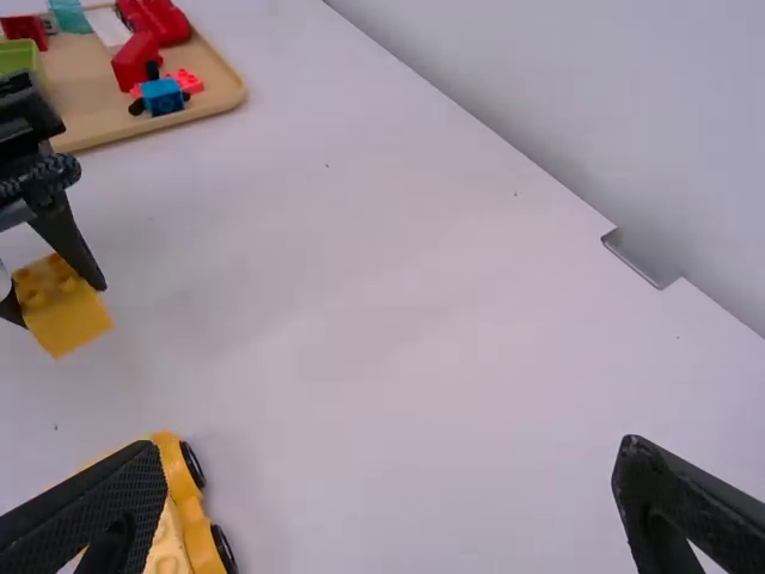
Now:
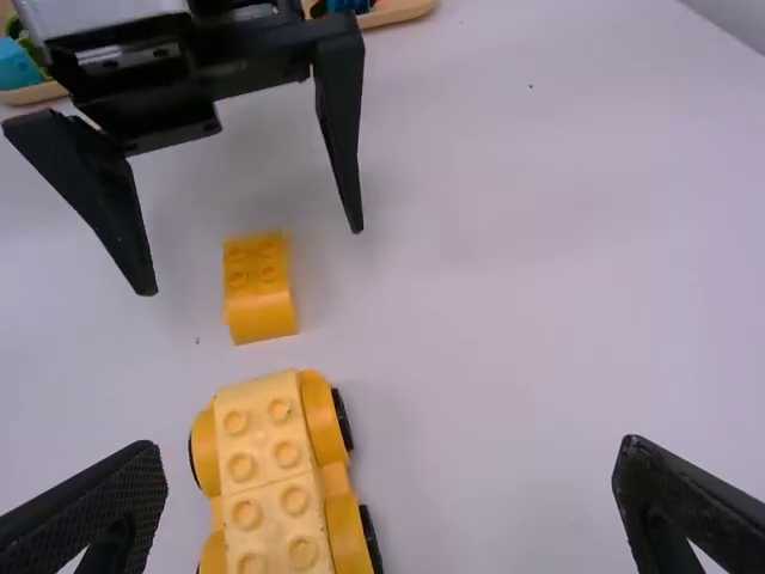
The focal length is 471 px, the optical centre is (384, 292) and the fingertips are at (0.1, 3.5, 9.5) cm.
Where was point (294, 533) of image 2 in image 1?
[158, 554]
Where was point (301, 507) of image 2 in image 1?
[162, 535]
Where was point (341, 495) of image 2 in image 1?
[196, 522]
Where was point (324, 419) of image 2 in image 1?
[175, 467]
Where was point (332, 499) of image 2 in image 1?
[189, 525]
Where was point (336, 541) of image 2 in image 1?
[194, 554]
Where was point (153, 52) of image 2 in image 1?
out of view
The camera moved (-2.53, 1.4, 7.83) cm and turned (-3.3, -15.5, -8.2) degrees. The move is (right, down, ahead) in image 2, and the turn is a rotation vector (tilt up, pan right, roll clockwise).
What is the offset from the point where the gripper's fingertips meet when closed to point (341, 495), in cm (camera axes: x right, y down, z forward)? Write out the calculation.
Same point in image 1: (196, 522)
Lens distortion: small
Corrected for the turn = (196, 522) rotated by (3.3, 15.5, 8.2) degrees = (309, 457)
Disparity in y = 457 − 495 = -38 px
Pixels from centre = 457 − 292 = 165 px
Depth = (focal length × move down − pixels from centre × move ahead) ÷ disparity = (471 × 1.4 − 165 × 7.83) ÷ (-38) = (659.4 − 1291.95) ÷ (-38) = -632.55 ÷ (-38) = 16.6 cm
Right of the camera = (x − centre x) × depth ÷ focal length = (341 − 384) × 16.6 ÷ 471 = -1.5 cm
Down from the camera = (y − centre y) × depth ÷ focal length = (495 − 292) × 16.6 ÷ 471 = 7.2 cm
From the fingertips = (right, down, depth) − fingertips = (-1.5, 7.2, 16.6) − (0.1, 3.5, 9.5) = (-1.6, 3.7, 7.1) cm
Between the fingers? no
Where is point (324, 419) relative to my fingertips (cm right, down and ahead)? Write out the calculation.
Same point in image 1: (175, 467)
Lens distortion: small, but the point shifts too little to triangulate reliably
Depth ≈ 17.7 cm
Right of the camera = (x − centre x) × depth ÷ focal length = (324 − 384) × 17.7 ÷ 471 = -2.3 cm
Down from the camera = (y − centre y) × depth ÷ focal length = (419 − 292) × 17.7 ÷ 471 = 4.8 cm
From the fingertips = (right, down, depth) − fingertips = (-2.3, 4.8, 17.7) − (0.1, 3.5, 9.5) = (-2.4, 1.3, 8.2) cm
Between the fingers? no
